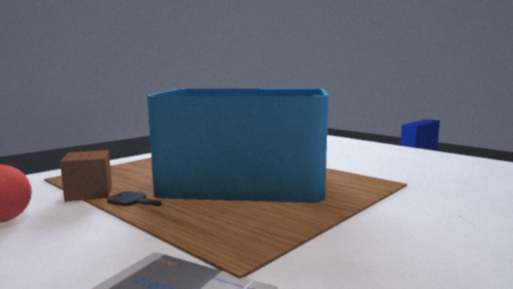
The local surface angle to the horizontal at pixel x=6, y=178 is 48 degrees.
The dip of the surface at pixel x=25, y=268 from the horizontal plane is 0 degrees.
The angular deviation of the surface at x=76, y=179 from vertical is 0 degrees.
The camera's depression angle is 11 degrees.
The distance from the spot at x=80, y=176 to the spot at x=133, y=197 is 1.9 inches.
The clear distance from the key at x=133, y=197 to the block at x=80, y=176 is 0.2 inches.
